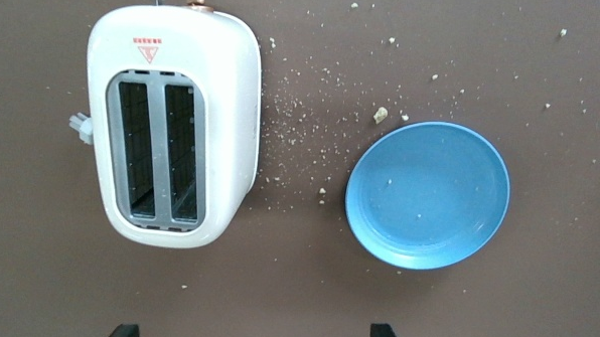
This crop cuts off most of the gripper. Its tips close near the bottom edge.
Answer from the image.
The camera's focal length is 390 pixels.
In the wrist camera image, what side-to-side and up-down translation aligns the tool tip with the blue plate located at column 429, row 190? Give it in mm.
right by 199, up by 26
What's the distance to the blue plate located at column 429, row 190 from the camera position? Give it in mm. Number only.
497
